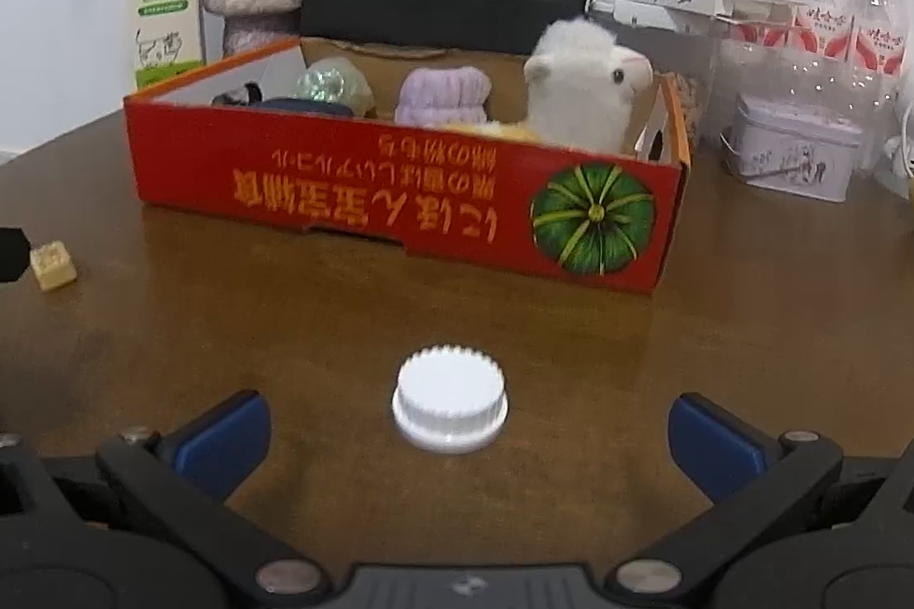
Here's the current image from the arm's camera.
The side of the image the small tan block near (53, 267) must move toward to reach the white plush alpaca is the right.
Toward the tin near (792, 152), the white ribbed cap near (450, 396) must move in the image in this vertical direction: up.
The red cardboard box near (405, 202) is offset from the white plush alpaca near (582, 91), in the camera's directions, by 9 cm left, 5 cm down and 1 cm forward.
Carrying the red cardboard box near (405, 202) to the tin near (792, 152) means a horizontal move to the right in the frame.
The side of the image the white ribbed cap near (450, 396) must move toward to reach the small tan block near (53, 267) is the left.
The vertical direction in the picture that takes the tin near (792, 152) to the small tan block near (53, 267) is down.
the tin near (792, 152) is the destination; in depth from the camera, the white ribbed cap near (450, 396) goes farther
